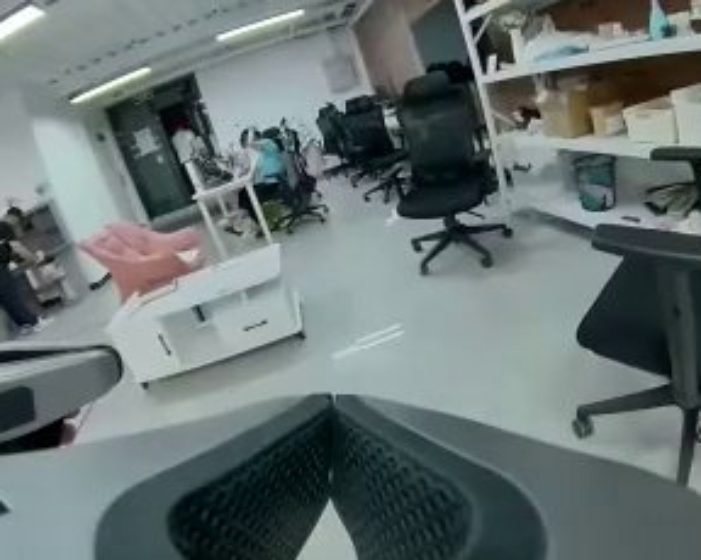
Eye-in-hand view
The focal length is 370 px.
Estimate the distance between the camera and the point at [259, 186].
~3.90 m
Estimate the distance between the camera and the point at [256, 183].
~3.83 m
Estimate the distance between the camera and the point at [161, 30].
~3.81 m
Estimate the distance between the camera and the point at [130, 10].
~2.91 m
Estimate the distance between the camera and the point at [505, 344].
~1.51 m
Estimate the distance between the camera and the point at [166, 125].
~4.80 m
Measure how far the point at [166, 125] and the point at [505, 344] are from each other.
~5.38 m
